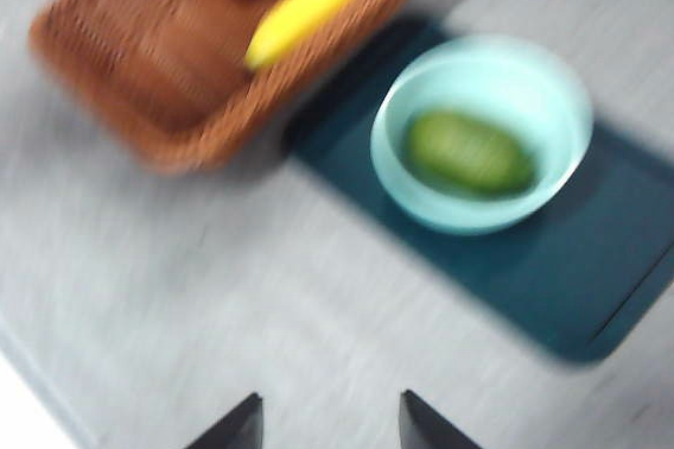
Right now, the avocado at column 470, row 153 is 24.4 cm from the gripper tips.
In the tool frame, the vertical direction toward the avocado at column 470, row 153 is up.
